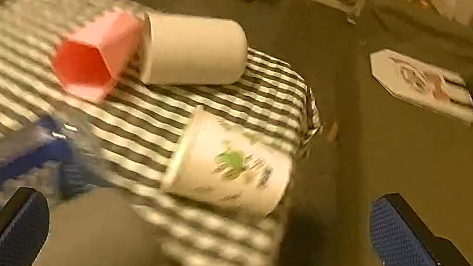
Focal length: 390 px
Input: The white leaf-printed paper cup @ 219,164 won't move. To reach it, does the pink cup @ 91,59 go up or down in the image?
Output: down
Input: Based on the image, is the pink cup @ 91,59 more than 10 cm across?
Output: No.
Input: Is it left or right that the pink cup @ 91,59 needs to move in order to be horizontally centred in the image?
Output: right
Input: So in this shot, is the white leaf-printed paper cup @ 219,164 right or left of the pink cup @ 91,59?
Output: right
